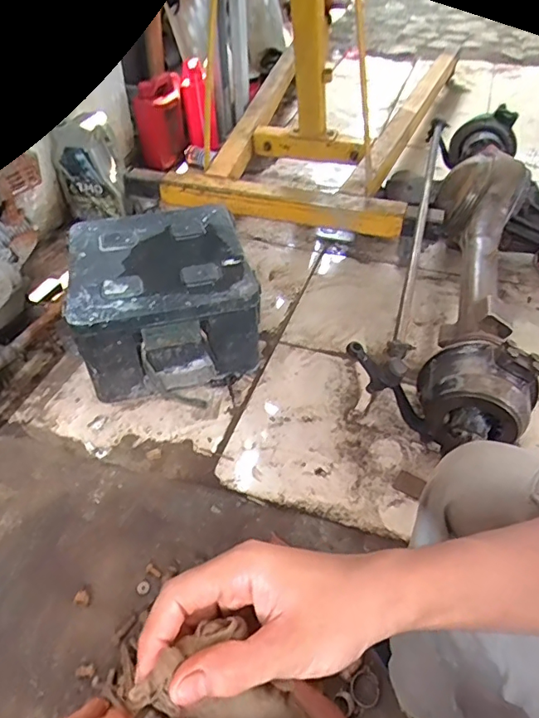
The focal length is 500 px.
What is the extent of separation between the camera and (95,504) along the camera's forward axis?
86.5 cm

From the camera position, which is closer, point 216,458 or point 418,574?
point 418,574

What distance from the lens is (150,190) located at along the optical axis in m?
1.43

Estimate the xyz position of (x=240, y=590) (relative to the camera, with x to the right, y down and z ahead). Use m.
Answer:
(-0.014, 0.117, 0.252)

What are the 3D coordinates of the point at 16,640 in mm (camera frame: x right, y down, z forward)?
(-367, 408, 725)

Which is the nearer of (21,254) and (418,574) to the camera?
(418,574)

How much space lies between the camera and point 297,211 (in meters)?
1.30

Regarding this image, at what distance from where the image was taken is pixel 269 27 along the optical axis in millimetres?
2238

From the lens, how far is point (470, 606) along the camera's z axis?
0.27 metres

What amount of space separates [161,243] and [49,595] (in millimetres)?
698

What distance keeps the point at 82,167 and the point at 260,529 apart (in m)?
1.11

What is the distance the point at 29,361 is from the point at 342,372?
0.72m

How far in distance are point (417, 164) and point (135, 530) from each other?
1.46 m

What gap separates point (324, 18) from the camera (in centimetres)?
122.2

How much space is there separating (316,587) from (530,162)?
176.3cm

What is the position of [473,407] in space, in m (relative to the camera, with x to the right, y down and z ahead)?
(0.332, 0.079, 0.816)

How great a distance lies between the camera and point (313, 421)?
1021mm

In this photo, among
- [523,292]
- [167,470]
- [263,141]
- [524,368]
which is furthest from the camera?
[263,141]

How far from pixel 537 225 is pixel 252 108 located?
1012mm

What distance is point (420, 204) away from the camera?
1.20 m

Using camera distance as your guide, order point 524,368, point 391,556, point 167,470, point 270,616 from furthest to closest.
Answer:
point 167,470
point 524,368
point 391,556
point 270,616

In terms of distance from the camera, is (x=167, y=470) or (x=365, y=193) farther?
(x=365, y=193)

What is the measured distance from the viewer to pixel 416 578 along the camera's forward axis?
26.8 centimetres
